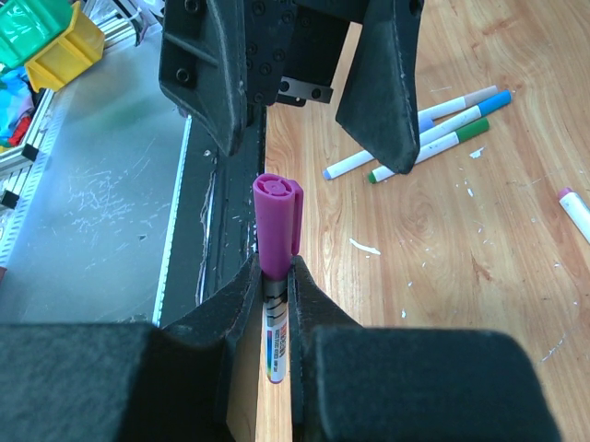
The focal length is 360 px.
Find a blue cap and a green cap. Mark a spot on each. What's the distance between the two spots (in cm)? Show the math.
Blue cap: at (490, 105), depth ≈ 34.2 cm
Green cap: at (476, 128), depth ≈ 33.9 cm
Offset in the image plane ≈ 2.8 cm
Depth offset = 34.2 − 33.9 = 0.3 cm
Distance = √(offset in the image plane² + depth offset²) = √(2.8² + 0.3²) = 2.8 cm
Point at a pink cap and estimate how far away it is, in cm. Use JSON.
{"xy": [277, 193], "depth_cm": 9.9}
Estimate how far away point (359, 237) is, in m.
0.346
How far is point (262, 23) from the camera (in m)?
0.171
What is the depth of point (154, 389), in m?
0.037
